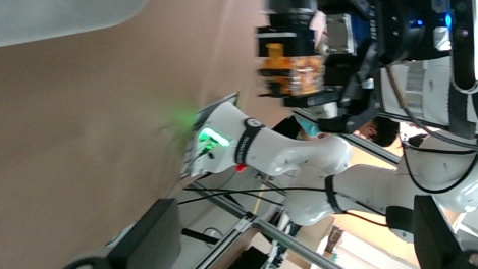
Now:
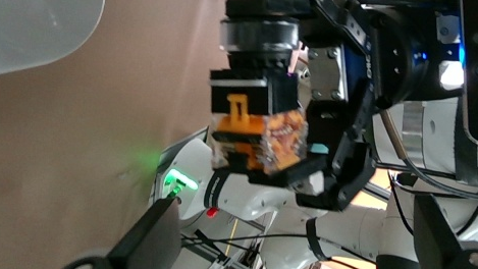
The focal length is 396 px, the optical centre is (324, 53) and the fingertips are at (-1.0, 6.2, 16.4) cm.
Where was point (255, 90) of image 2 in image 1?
[286, 39]
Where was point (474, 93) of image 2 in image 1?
[457, 50]
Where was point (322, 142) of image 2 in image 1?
[337, 84]
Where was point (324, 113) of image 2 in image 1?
[338, 64]
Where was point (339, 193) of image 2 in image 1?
[348, 120]
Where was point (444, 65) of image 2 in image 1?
[438, 31]
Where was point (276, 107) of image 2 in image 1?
[300, 51]
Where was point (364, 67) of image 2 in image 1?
[368, 30]
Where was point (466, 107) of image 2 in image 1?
[452, 63]
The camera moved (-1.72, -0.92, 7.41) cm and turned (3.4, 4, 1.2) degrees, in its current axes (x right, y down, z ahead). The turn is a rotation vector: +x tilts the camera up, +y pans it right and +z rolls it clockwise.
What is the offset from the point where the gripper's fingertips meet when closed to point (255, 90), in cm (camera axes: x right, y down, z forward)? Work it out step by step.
Match in image 1: (286, 39)
Lens distortion: small
With the camera's turn undone = (286, 39) rotated by (-3.4, -4, -1.2) degrees = (258, 64)
Parallax in y = 64 - 90 = -26 px
Pixels from centre = 64 - 53 = 11 px
Depth = (focal length × move down - pixels from centre × move ahead) / parallax = (396 × (-0.92) - 11 × 7.41) / (-26) = (-364.32 - 81.51) / (-26) = -445.83 / (-26) = 17.1 cm
Right of the camera = (x - centre x) × depth / focal length = (255 - 324) × 17.1 / 396 = -3.0 cm
Down from the camera = (y - centre y) × depth / focal length = (90 - 53) × 17.1 / 396 = 1.6 cm
From the fingertips = (right, down, depth) - fingertips = (-3.0, 1.6, 17.1) - (-1.0, 6.2, 16.4) = (-2.0, -4.6, 0.7) cm
Would the fingertips close on that exact spot? no
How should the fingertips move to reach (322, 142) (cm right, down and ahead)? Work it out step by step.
Match in image 1: (337, 84)
Lens distortion: small
With the camera's turn undone = (337, 84) rotated by (-3.4, -4, -1.2) degrees = (310, 108)
Parallax in y = 108 - 142 = -34 px
Pixels from centre = 108 - 53 = 55 px
Depth = (focal length × move down - pixels from centre × move ahead) / parallax = (396 × (-0.92) - 55 × 7.41) / (-34) = (-364.32 - 407.55) / (-34) = -771.87 / (-34) = 22.7 cm
Right of the camera = (x - centre x) × depth / focal length = (322 - 324) × 22.7 / 396 = -0.1 cm
Down from the camera = (y - centre y) × depth / focal length = (142 - 53) × 22.7 / 396 = 5.1 cm
From the fingertips = (right, down, depth) - fingertips = (-0.1, 5.1, 22.7) - (-1.0, 6.2, 16.4) = (0.9, -1.1, 6.3) cm
Would the fingertips close on that exact spot? no
